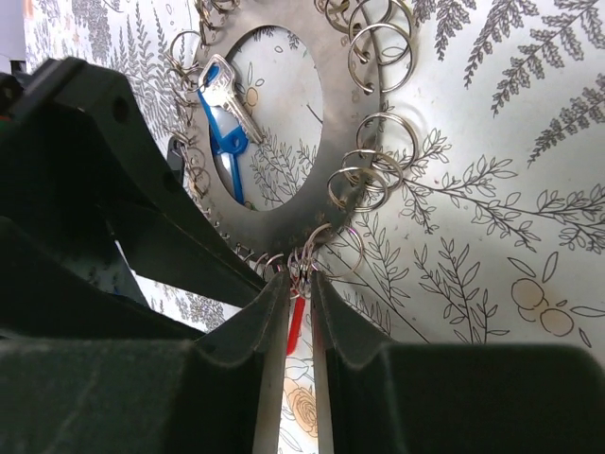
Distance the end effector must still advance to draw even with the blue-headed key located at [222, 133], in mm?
92

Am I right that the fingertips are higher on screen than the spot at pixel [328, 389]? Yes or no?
Yes

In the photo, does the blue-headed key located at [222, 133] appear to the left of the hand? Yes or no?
Yes

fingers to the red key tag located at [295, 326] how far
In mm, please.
49

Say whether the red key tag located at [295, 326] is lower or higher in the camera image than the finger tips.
Lower

